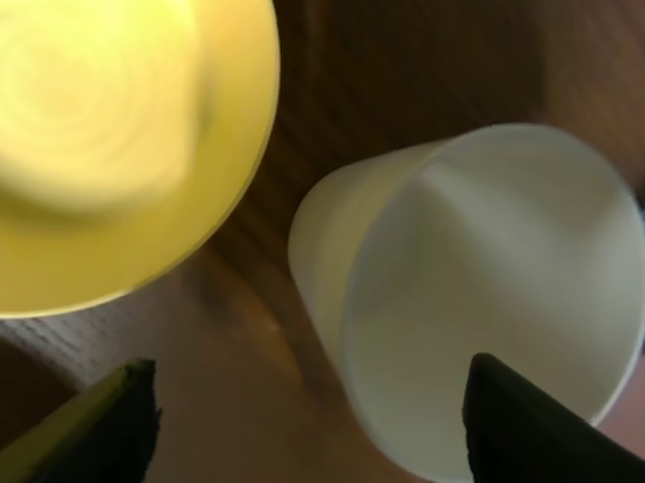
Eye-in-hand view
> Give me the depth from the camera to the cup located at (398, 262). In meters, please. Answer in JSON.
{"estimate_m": 0.188}
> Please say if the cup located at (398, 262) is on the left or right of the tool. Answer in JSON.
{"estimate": "right"}
